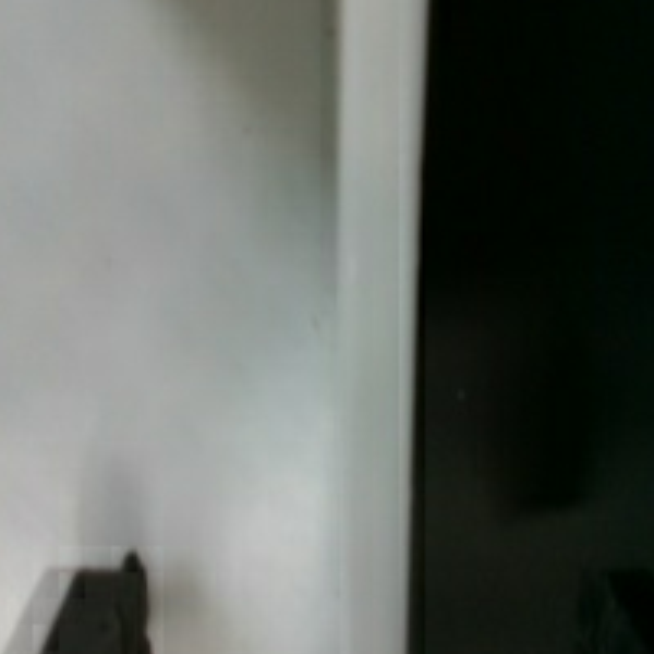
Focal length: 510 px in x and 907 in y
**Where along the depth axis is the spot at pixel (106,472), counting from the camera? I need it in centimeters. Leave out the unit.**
8.2

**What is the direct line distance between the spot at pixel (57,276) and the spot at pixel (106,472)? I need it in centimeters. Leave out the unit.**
1.9

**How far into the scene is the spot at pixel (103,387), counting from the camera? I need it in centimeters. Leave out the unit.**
8.2

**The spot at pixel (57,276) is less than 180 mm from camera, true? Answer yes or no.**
Yes

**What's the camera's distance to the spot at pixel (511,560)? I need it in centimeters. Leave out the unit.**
8.4

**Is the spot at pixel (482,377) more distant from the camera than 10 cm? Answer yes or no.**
No

